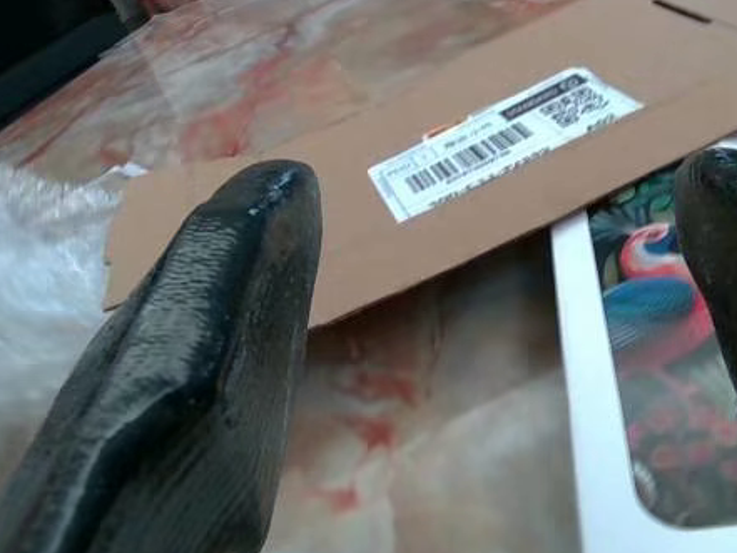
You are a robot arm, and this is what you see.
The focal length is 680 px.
Input: Could you work out the distance between the white printed card at x=672, y=400 and pixel x=632, y=284?
Output: 1.6 inches
Input: Need depth of the white printed card at x=672, y=400 from the camera.
Output: 6.1 inches
Input: Depth to pixel x=632, y=284, please.
Output: 7.4 inches
Input: quick check: pixel x=268, y=181 or pixel x=477, y=530 closer to cam?
Output: pixel x=268, y=181
Input: Could you estimate how far pixel x=390, y=259 is from the camera?
Output: 9.0 inches
Input: What's the range from the camera to pixel x=264, y=246?
Output: 2.8 inches
Input: Distance of pixel x=236, y=528 from the lens?
Output: 2.7 inches
Input: From where this photo was taken, how far away is pixel x=594, y=456?
Output: 6.2 inches
